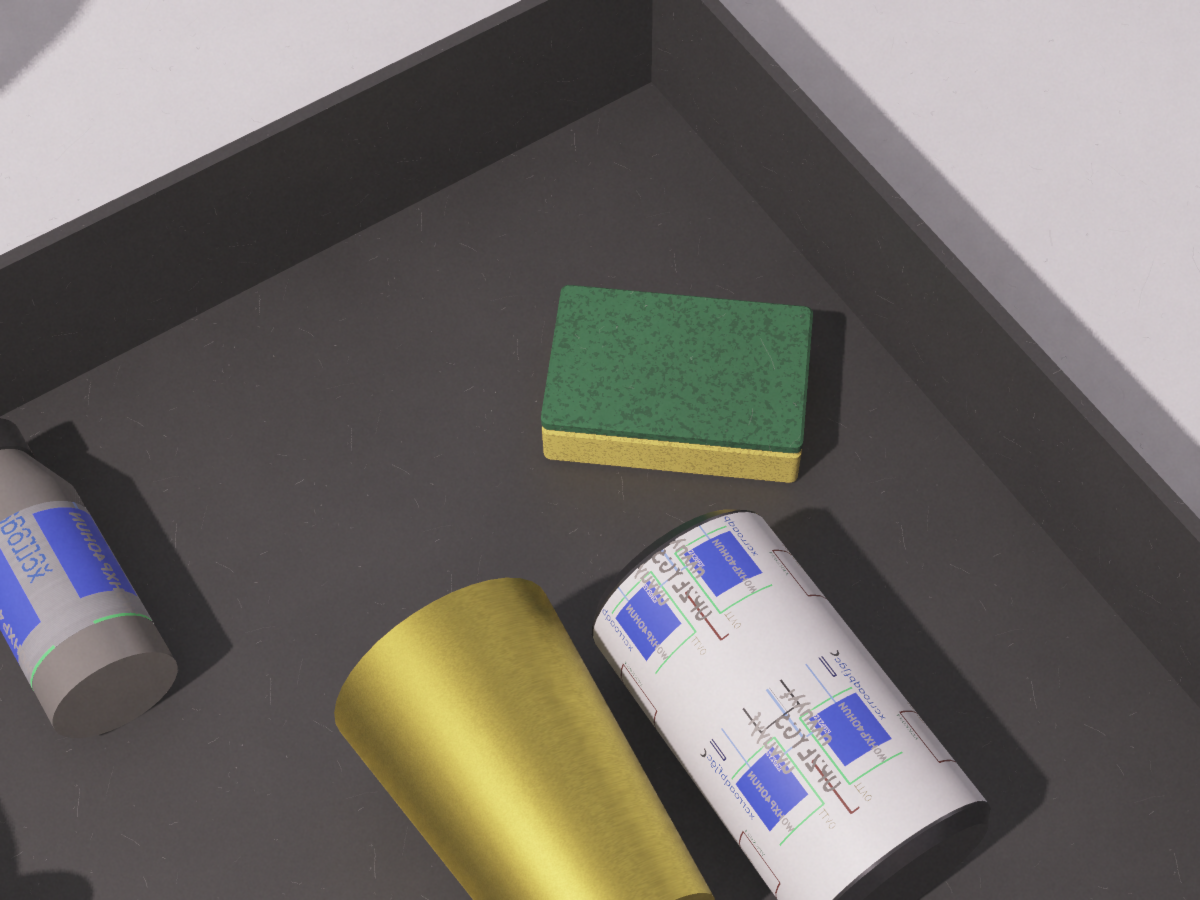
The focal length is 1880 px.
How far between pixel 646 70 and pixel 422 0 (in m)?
0.104

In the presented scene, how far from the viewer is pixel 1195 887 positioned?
1.897 ft

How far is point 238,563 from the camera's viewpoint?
639 mm

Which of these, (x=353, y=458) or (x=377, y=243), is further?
(x=377, y=243)

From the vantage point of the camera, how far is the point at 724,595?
55.7 cm

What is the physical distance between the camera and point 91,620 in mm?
583

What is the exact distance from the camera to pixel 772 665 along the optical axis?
54.6cm

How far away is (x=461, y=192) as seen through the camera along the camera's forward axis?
2.353 feet

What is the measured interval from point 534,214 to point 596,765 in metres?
0.256

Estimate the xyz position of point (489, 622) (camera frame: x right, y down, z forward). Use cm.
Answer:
(-3.2, 5.0, 54.7)

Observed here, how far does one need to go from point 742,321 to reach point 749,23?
0.552ft

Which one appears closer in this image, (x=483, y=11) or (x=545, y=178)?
(x=545, y=178)

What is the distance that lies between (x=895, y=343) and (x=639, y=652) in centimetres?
17.0

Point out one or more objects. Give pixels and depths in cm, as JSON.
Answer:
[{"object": "sponge", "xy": [677, 383], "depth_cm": 64.1}]

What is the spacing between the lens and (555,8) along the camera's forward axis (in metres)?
0.675

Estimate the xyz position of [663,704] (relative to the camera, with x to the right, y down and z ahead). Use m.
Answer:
(0.019, 0.076, 0.562)

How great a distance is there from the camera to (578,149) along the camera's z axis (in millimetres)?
727
